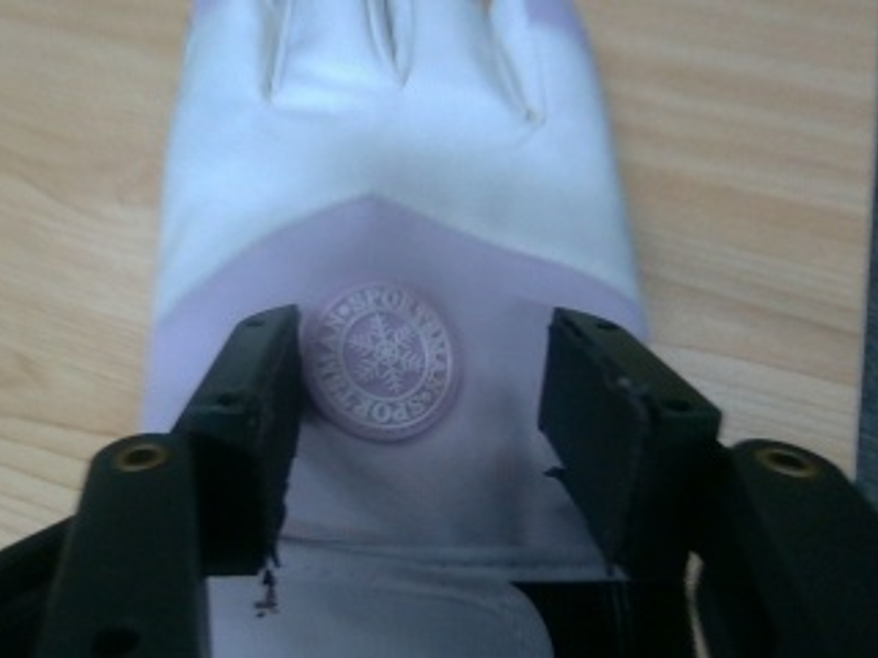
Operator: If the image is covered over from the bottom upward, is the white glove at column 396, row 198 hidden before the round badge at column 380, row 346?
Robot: no
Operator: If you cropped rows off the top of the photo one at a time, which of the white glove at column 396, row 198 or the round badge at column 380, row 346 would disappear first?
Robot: the white glove
